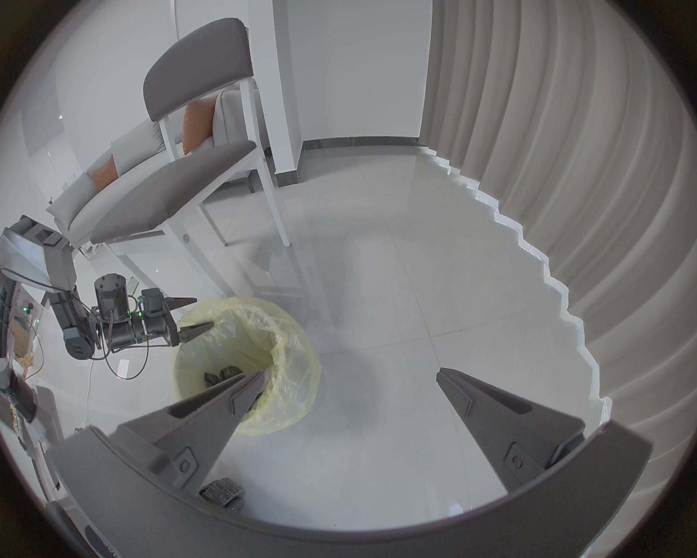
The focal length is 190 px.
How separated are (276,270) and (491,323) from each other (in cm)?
79.8

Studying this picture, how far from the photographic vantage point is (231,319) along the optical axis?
1.022 feet

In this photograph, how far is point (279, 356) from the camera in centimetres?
26.9

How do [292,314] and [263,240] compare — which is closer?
[292,314]

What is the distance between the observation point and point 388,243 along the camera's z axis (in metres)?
0.757

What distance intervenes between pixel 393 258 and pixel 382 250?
5.8cm

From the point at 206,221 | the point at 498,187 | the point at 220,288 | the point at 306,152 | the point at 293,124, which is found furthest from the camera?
the point at 306,152

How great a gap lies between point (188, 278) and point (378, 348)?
33.05 inches

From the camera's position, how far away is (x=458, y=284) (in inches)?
24.75

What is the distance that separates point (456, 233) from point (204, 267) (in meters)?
0.950

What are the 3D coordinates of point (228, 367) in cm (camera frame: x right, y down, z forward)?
(-25.7, 19.0, 34.0)

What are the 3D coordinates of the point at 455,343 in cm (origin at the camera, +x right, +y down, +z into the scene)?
(32.4, 19.5, 50.2)

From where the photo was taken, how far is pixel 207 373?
30.1 centimetres

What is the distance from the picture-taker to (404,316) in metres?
0.565

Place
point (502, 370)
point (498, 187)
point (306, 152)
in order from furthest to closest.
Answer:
point (306, 152)
point (498, 187)
point (502, 370)

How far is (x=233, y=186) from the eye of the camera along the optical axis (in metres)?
1.183

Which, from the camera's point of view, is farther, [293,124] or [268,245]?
[293,124]

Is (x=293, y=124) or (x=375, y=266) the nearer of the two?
(x=375, y=266)

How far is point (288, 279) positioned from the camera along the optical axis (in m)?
0.666

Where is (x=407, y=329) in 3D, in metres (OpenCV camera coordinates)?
(0.180, 0.152, 0.540)

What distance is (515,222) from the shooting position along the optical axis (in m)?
0.798

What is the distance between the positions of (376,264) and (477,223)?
63.9 cm

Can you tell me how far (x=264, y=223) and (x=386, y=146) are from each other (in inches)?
57.38
